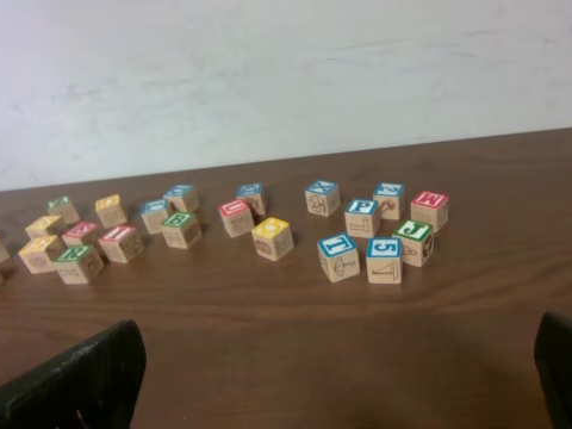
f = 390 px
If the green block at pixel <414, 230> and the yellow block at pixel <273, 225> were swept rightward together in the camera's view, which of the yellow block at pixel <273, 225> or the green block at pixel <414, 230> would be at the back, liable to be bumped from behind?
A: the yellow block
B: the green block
A
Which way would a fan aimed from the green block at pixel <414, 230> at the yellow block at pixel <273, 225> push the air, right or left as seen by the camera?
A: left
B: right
A
